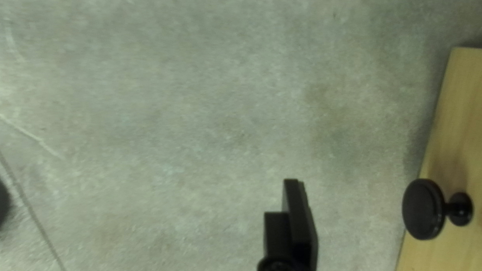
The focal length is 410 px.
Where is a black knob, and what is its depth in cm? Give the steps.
Position in the image: (425, 209)
Endpoints: (425, 239), (442, 193)
Size in the image = √((442 - 425)² + (239 - 193)²) = 49 px
Actual size ≈ 2.4 cm
Depth = focal length × actual size / size in the image = 410 × 2.4 / 49 = 20.1 cm
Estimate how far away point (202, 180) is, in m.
0.217
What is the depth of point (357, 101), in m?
0.220
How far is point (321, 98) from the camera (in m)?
0.215
